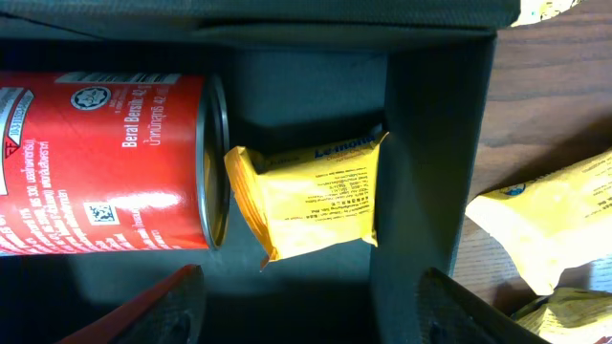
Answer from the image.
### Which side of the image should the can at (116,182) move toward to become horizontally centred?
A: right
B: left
A

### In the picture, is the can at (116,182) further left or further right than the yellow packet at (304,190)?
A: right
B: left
B

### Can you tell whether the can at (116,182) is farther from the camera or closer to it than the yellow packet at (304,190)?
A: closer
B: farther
A

